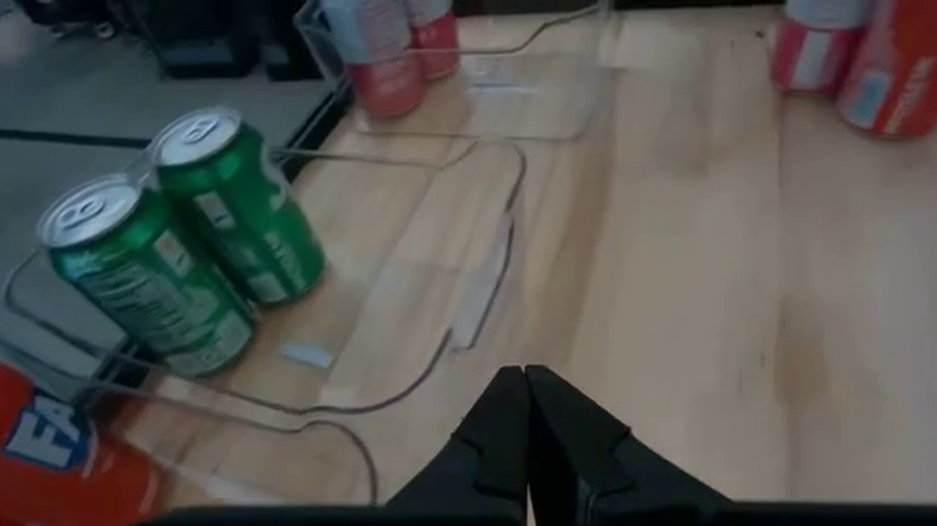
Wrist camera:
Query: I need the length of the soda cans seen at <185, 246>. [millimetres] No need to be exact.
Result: About 125 mm
